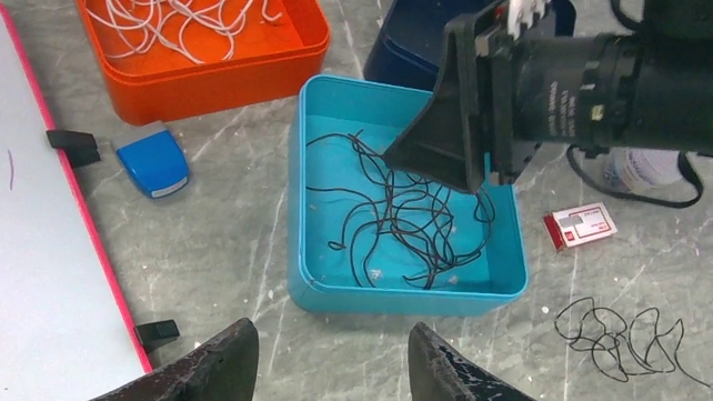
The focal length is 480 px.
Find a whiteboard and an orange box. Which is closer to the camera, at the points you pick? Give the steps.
Whiteboard: at (8, 341), depth ≈ 25.3 cm
Orange box: at (164, 88), depth ≈ 36.0 cm
Compare the depths: 25.3 < 36.0
Answer: whiteboard
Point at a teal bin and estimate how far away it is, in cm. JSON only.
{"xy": [344, 106], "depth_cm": 42.3}
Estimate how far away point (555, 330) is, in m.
0.441
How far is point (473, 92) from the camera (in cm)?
25.6
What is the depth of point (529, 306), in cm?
44.2
